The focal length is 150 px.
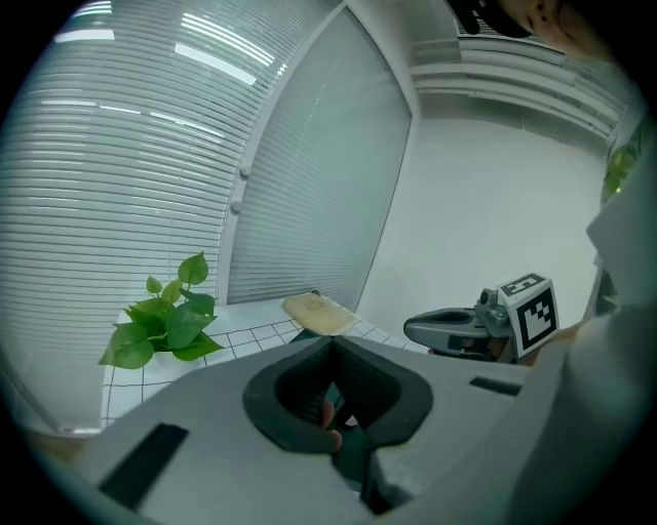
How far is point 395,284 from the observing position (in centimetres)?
116.0

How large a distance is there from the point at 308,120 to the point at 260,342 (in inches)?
30.27

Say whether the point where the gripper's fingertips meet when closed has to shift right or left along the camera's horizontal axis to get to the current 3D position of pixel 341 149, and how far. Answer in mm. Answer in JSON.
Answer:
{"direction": "right", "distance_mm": 44}

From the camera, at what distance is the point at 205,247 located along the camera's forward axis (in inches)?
15.40

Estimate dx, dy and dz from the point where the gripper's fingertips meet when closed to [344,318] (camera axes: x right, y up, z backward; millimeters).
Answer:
(43, -148, -420)

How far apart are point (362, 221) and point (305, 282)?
0.531 m

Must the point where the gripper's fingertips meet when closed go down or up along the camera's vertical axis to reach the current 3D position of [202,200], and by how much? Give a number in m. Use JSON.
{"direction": "up", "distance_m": 0.225}

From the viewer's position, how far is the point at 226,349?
0.300 metres

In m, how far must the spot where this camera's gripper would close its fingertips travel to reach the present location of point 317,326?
0.368

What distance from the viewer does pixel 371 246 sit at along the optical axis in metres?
1.160

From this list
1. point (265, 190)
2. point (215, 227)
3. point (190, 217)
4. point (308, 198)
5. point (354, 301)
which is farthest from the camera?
point (354, 301)

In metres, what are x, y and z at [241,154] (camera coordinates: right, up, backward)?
(-0.260, 0.318, -0.366)

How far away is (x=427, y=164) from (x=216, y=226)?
4.746 ft

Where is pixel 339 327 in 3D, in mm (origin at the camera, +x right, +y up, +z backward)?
(29, -212, -476)

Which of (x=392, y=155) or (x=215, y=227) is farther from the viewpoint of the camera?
(x=392, y=155)

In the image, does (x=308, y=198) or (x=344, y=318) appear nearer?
(x=344, y=318)

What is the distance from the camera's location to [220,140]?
0.310 metres

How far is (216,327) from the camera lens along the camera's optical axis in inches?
13.75

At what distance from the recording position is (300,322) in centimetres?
48.7

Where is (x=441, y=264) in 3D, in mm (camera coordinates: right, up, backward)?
(799, -15, -971)

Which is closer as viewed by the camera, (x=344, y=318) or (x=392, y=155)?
(x=344, y=318)

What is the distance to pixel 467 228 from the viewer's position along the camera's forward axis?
0.870 metres

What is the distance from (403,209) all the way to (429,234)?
0.278 meters

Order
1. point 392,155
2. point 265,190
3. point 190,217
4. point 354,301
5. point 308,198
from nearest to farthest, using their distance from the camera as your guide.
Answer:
point 190,217
point 265,190
point 308,198
point 392,155
point 354,301

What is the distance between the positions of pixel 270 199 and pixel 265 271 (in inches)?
10.60

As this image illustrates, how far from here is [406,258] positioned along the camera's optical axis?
1.115 m

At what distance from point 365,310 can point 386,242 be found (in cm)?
60.6
